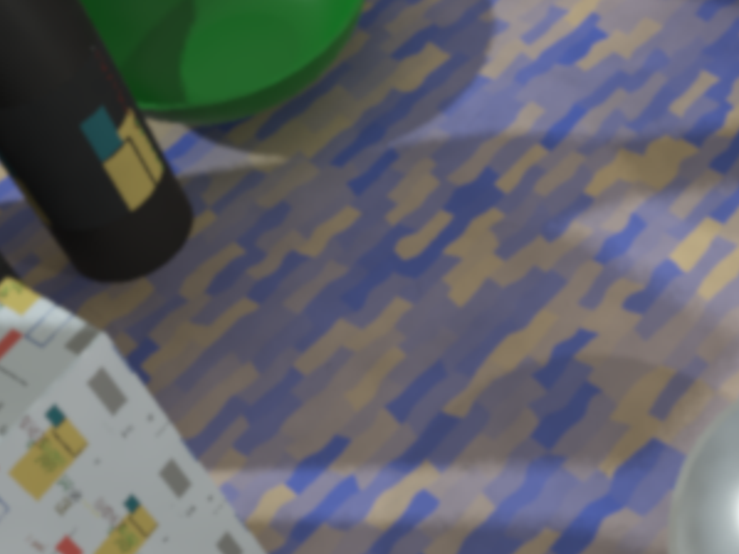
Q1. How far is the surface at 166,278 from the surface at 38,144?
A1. 0.095 m

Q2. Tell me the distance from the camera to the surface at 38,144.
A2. 0.488 m

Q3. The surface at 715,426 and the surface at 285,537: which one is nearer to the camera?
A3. the surface at 715,426

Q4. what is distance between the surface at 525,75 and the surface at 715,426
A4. 0.239 m

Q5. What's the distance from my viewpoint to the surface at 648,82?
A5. 0.562 m

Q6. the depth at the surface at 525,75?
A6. 0.583 m

